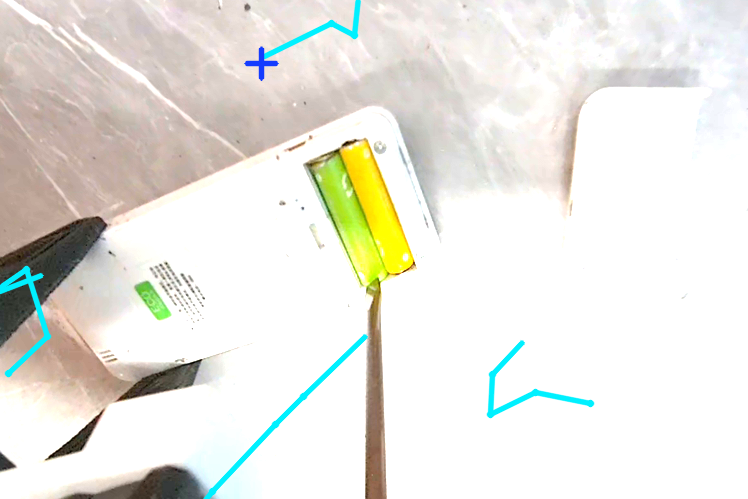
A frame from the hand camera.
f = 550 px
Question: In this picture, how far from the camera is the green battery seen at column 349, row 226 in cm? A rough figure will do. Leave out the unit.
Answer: 18

